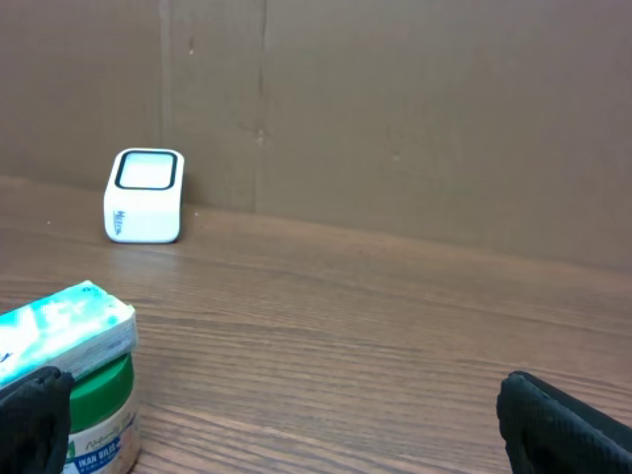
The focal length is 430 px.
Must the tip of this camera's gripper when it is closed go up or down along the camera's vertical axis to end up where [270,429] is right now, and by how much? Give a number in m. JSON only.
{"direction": "down", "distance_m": 0.103}

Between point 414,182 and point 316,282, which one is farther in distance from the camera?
point 414,182

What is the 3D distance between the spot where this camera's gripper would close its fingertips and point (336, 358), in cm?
29.2

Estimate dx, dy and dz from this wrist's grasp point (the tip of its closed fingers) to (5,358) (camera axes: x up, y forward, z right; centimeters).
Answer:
(-2.2, 9.4, -13.8)

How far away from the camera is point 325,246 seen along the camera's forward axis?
57.5 cm

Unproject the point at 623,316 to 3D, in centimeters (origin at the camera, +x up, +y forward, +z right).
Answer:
(-9.1, 50.2, 35.1)

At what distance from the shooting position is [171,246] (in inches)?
20.73

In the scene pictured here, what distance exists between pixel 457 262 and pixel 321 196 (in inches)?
8.17

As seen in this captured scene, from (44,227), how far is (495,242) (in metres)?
0.614

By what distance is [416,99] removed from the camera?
55.4 centimetres

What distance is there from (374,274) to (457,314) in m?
0.106

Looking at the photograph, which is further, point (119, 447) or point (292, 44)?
point (292, 44)

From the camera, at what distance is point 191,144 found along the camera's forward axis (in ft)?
2.037

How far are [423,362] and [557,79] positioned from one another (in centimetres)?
38.6

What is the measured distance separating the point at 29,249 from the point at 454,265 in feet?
1.722

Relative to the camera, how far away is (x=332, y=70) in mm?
554

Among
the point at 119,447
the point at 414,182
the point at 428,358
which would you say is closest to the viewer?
the point at 119,447

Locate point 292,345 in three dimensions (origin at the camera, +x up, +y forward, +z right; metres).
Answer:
(-0.098, 0.386, -0.021)

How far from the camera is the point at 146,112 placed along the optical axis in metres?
0.612

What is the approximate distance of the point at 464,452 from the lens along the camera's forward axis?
0.306 metres

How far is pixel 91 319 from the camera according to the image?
0.220 m

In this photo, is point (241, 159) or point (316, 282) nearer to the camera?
point (316, 282)

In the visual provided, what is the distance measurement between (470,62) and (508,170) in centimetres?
14.9

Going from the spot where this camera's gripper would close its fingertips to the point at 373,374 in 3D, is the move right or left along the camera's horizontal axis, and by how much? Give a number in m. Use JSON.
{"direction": "right", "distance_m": 0.053}

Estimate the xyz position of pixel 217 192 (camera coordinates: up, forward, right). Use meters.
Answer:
(0.067, 0.646, -0.150)

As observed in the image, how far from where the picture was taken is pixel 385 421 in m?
0.322

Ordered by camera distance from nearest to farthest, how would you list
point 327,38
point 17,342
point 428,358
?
point 17,342
point 428,358
point 327,38
